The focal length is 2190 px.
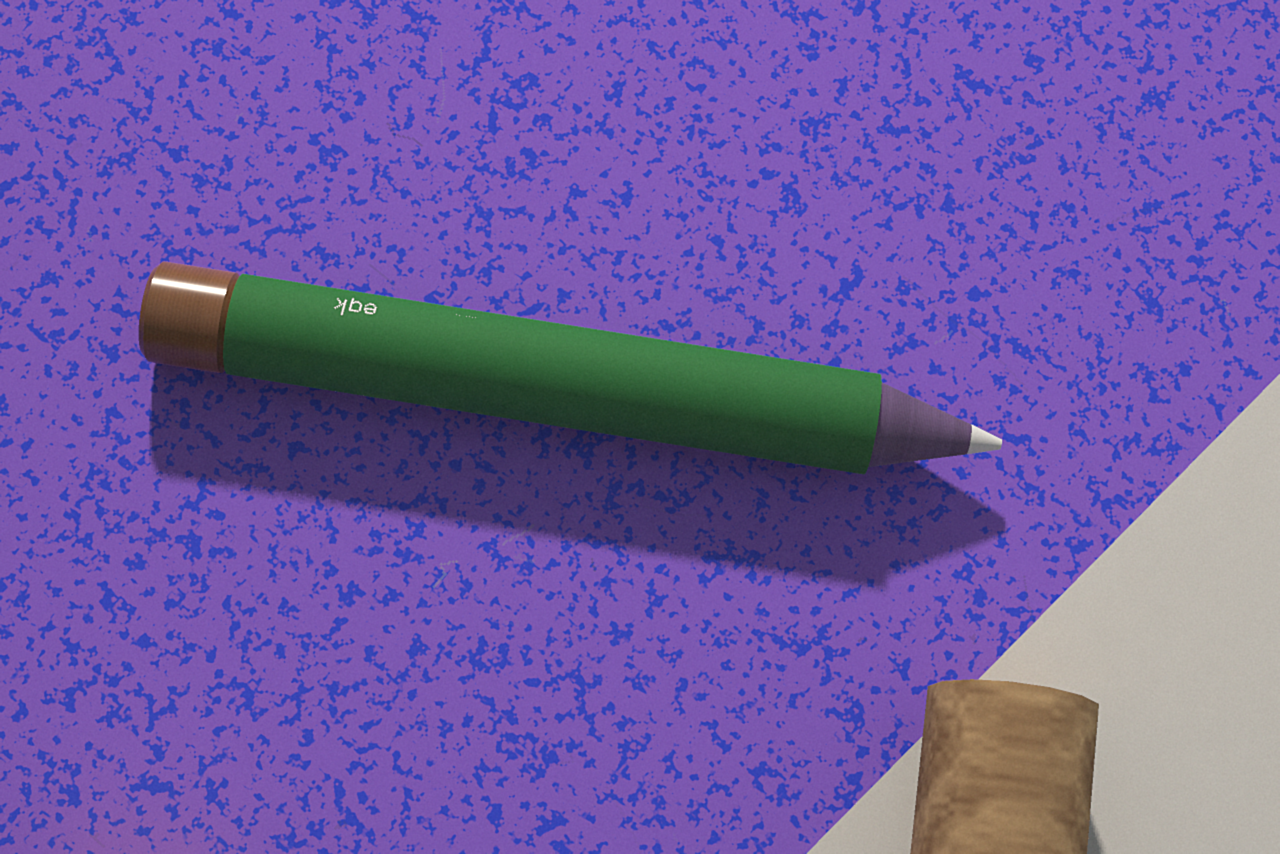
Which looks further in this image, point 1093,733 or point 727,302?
point 727,302

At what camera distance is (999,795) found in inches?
11.85

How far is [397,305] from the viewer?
33.0 cm

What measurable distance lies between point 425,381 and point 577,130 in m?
0.05

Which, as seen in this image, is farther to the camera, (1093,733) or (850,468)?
(850,468)

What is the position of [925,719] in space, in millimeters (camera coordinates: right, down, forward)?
(41, 42, 315)

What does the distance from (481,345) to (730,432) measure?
39 mm

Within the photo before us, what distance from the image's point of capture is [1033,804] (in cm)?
30.1

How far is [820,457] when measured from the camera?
32.9 centimetres

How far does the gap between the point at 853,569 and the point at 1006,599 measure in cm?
2.4

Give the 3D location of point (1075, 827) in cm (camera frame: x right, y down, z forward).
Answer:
(6.0, 5.6, 30.4)

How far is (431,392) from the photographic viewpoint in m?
0.33

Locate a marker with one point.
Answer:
(540, 372)

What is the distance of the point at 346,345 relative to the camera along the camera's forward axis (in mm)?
326

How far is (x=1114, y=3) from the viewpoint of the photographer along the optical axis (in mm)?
365

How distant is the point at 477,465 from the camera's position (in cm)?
33.8

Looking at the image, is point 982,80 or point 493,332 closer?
point 493,332

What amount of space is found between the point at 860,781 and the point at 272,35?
152mm
